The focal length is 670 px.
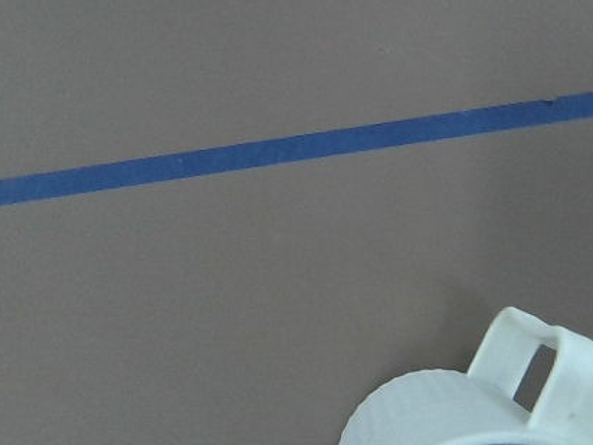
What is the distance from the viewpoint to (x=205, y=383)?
0.260 metres

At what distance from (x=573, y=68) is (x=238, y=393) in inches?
7.21

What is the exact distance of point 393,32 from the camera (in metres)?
0.263

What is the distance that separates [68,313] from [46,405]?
0.036 meters

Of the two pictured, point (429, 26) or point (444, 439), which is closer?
point (444, 439)

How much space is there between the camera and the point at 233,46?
10.46 inches

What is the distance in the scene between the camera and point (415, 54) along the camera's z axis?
0.860 ft

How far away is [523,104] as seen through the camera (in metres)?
0.259

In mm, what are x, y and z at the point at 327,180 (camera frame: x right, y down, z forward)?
(12, -16, 261)

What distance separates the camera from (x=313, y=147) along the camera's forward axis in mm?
262

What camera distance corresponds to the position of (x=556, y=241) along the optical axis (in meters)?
0.256

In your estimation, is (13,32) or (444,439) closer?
(444,439)

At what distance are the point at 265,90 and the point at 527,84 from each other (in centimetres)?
10.4

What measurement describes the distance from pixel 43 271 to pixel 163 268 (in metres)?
0.046

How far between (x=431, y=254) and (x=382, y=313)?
1.17 inches

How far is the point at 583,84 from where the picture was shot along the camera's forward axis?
0.259m

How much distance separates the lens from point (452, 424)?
0.195 metres

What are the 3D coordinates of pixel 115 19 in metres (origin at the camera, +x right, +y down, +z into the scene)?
(-0.071, -0.080, 0.268)

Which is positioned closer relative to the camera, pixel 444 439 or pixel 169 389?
pixel 444 439

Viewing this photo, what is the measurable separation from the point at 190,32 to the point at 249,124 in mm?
44

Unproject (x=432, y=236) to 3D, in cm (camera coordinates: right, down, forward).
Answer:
(5.3, 0.6, 25.9)
